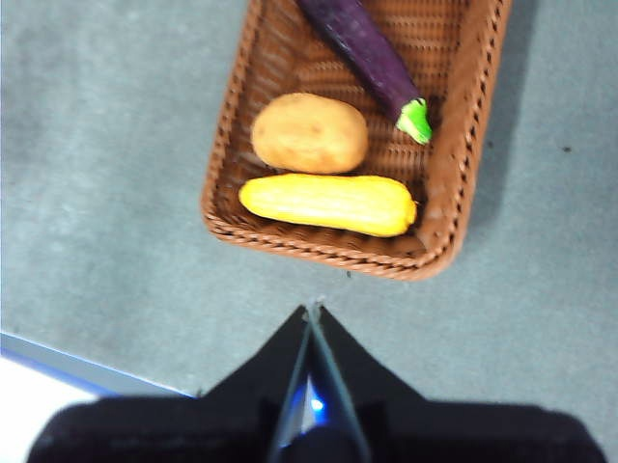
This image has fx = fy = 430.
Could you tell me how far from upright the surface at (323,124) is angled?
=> about 80°
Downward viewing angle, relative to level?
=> about 71°
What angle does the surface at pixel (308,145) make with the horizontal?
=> about 26°
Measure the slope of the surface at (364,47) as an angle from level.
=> about 3°
